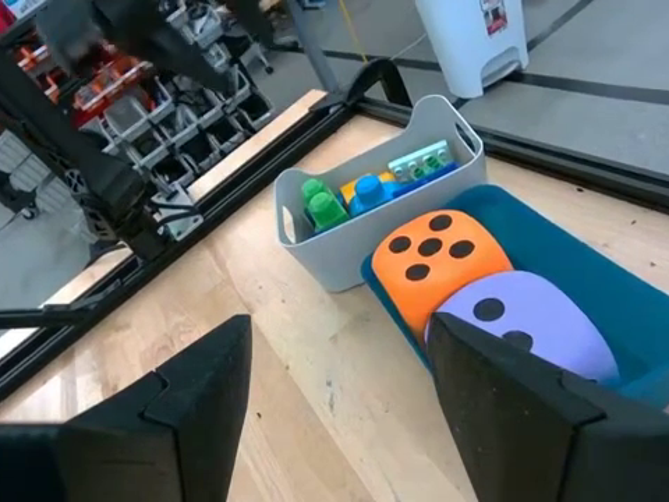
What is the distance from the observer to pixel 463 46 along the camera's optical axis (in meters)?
2.002

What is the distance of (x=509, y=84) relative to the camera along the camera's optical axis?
211.2cm

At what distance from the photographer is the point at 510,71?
2.148 m

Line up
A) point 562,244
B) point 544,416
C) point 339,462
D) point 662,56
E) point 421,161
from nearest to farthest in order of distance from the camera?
point 544,416, point 562,244, point 339,462, point 421,161, point 662,56

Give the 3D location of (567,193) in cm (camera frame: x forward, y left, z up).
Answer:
(41.2, -20.3, 5.1)

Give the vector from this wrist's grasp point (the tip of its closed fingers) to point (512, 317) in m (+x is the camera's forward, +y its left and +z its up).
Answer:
(0.152, -0.098, -0.018)

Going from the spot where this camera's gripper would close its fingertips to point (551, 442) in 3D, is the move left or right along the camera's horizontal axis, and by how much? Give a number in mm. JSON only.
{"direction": "right", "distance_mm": 29}

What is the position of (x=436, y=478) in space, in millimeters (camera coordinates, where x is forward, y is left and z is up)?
(296, -66, -148)

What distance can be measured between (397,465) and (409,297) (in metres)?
0.116

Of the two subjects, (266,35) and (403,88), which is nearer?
(266,35)

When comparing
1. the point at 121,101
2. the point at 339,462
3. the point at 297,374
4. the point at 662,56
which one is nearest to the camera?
the point at 339,462

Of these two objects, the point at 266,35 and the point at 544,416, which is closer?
the point at 544,416

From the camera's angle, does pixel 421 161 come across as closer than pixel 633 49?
Yes

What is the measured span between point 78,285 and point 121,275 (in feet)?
0.405

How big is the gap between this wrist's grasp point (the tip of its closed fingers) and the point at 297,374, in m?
0.310

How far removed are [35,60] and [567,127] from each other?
2201 millimetres

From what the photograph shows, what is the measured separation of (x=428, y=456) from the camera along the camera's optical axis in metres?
0.308

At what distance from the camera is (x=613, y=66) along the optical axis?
1.864 metres

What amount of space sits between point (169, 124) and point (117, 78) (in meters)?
0.302

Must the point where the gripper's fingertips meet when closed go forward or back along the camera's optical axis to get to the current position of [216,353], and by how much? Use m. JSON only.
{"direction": "back", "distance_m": 0.031}

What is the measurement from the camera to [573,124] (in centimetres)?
173.5

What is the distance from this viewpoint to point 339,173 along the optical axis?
1.653ft

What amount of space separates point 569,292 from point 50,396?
1.953 ft

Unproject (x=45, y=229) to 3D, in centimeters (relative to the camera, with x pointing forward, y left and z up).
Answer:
(352.5, 241.8, 18.2)

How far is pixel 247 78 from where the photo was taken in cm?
219.3

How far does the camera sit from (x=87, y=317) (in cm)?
60.4

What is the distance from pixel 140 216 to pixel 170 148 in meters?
1.707
